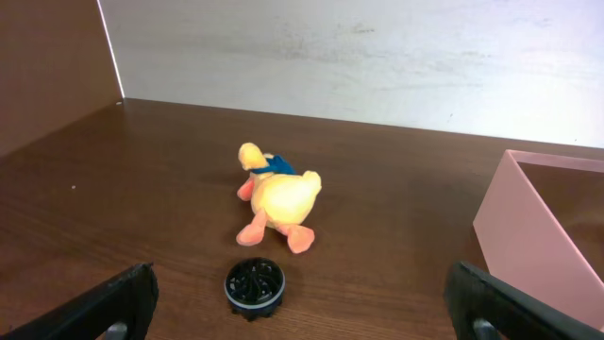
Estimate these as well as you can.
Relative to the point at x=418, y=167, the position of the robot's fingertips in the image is lower.
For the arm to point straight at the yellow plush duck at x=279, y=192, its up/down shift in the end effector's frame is 9.0 cm down.
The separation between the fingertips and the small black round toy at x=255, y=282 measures 18.0 cm.
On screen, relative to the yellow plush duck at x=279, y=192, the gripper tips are lower.
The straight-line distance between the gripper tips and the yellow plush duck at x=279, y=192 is 22.9 cm.
